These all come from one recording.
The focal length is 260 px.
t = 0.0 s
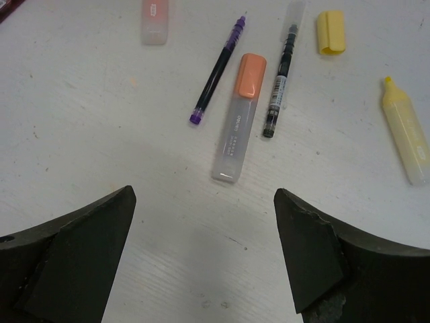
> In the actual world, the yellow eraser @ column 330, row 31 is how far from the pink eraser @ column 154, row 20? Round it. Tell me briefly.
Somewhere around 16 cm.
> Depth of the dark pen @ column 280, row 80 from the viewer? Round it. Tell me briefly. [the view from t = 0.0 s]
About 24 cm.
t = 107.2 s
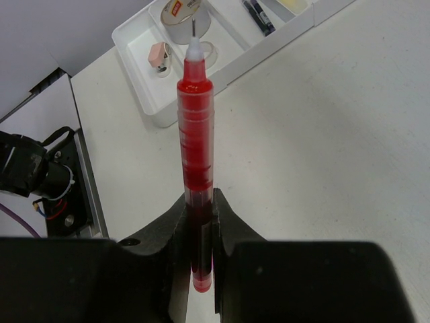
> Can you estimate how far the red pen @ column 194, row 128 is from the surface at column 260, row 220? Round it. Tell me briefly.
Best guess: 28 cm.
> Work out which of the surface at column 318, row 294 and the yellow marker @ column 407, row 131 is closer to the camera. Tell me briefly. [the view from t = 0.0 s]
Closer: the surface at column 318, row 294
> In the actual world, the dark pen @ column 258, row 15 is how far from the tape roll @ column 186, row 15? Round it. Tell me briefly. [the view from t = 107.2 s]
Looks like 13 cm.
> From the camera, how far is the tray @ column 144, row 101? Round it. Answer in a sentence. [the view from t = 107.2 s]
The tray @ column 144, row 101 sits about 46 cm away.
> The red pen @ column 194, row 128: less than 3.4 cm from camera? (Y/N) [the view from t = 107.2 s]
N.
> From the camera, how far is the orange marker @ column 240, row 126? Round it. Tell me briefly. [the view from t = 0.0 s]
Maybe 23 cm.
